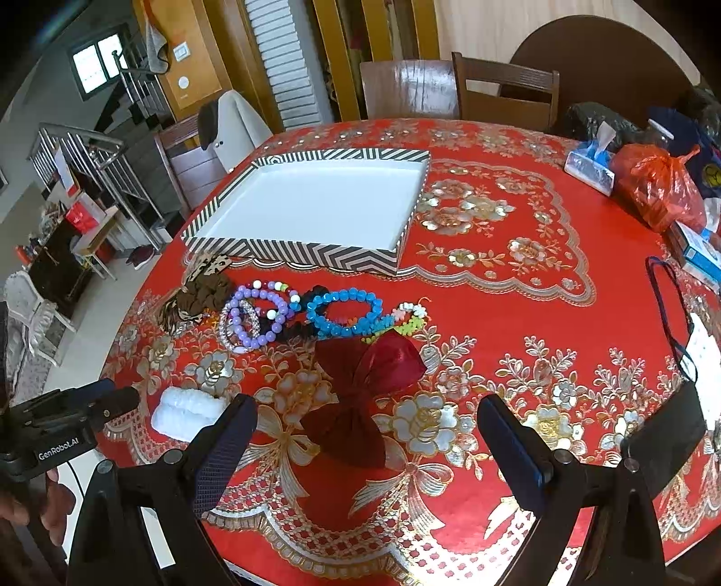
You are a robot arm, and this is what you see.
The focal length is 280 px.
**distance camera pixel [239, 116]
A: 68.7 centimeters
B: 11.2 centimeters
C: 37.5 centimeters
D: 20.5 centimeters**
A

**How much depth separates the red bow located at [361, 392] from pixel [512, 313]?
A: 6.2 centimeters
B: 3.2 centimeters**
B

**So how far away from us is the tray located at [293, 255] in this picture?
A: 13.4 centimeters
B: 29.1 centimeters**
B

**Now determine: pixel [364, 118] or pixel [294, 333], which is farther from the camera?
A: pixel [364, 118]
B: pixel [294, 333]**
A

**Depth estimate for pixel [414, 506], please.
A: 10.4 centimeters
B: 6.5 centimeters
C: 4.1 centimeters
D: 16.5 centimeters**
D

